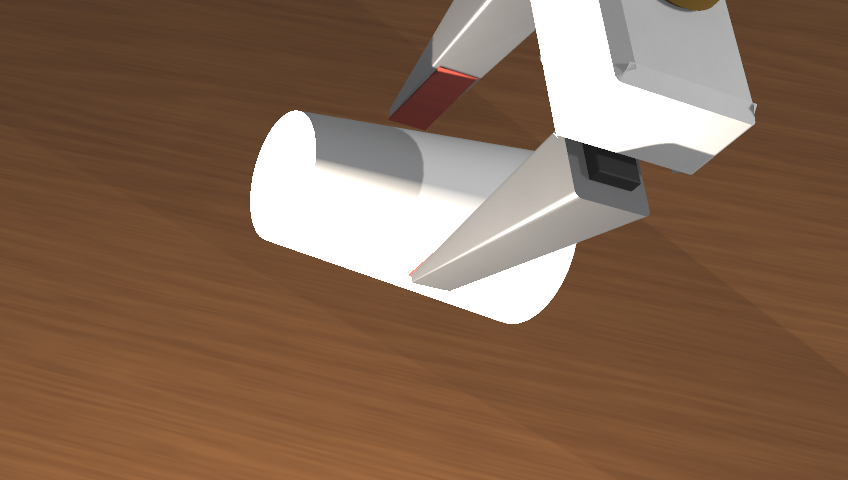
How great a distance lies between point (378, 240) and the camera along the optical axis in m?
0.650

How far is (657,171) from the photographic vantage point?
1295mm

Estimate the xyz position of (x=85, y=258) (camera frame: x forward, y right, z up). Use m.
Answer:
(1.234, -0.241, -0.013)

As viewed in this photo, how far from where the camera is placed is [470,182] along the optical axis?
66.3cm

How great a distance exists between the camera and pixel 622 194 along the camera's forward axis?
57.7cm

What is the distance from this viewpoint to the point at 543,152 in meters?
0.585

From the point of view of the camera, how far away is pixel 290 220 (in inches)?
25.18

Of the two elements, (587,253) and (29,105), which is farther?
(29,105)

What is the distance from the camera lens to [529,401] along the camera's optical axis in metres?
1.116

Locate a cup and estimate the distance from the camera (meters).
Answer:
(391, 205), 0.646 meters

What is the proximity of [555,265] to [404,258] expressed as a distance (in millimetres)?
63

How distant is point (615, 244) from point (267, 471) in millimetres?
315

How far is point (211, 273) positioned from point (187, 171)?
121 millimetres

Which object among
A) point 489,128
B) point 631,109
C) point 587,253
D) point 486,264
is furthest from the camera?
point 489,128

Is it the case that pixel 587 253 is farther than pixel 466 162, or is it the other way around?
pixel 587 253

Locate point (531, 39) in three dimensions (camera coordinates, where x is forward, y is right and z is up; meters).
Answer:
(1.433, 0.089, 0.166)

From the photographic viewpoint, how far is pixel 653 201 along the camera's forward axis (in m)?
1.268

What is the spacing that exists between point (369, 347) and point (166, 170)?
0.252 metres
